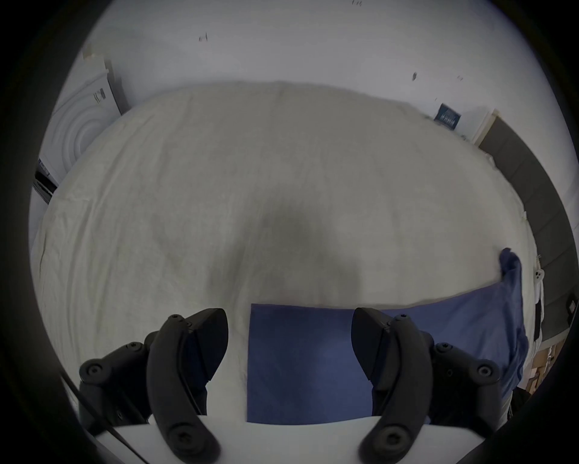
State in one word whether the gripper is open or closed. Open
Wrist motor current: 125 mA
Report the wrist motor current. 125 mA
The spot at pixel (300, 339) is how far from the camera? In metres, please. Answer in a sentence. The camera sees the spot at pixel (300, 339) at a depth of 0.122 meters.
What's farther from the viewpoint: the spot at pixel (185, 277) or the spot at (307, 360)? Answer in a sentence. As for the spot at pixel (185, 277) and the spot at (307, 360), the farther away is the spot at pixel (185, 277).
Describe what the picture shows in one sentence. A wide-angle view past two black gripper fingers shows a blue cloth on a large pale, cloth-covered surface, with a dark grey padded panel on the right and a white wall behind.
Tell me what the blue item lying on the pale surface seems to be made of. It seems to be made of fabric.
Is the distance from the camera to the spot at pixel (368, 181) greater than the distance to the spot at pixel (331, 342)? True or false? True.
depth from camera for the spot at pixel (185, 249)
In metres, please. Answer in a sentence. Judging by eye, the spot at pixel (185, 249) is 0.151 meters from the camera.
